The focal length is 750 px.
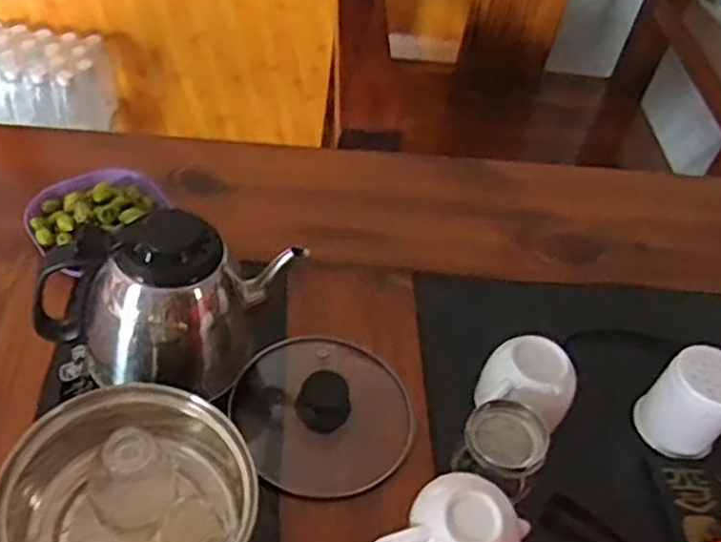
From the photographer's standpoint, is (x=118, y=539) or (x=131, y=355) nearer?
(x=118, y=539)

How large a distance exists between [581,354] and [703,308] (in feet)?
0.53

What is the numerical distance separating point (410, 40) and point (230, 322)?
4.071 feet

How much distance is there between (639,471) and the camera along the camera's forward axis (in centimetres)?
63.8

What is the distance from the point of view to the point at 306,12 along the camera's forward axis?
1589 millimetres

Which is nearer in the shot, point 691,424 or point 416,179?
point 691,424

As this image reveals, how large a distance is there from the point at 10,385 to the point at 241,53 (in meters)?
1.21

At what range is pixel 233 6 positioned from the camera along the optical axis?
158.6cm

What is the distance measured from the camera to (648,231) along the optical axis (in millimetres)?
830

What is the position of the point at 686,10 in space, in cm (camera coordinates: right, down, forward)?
(57.6, -46.0, 136.3)

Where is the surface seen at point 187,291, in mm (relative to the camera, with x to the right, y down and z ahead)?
(-129, 15, 554)

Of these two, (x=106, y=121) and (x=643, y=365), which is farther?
(x=106, y=121)

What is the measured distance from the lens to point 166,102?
1.77 m

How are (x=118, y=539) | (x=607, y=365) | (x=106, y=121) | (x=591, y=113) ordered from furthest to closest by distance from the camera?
(x=106, y=121) → (x=591, y=113) → (x=607, y=365) → (x=118, y=539)

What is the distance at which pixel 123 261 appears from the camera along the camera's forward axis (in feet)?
1.73

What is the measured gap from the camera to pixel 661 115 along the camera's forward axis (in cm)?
156.3

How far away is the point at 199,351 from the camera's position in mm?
585

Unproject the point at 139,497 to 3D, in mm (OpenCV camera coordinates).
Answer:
(-157, 161, 527)

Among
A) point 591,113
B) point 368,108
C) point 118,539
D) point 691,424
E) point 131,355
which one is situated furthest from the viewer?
point 591,113

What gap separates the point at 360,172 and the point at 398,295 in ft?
0.57

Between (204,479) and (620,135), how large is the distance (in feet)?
3.85

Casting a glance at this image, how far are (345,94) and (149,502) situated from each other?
2.221ft

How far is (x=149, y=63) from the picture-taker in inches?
66.94
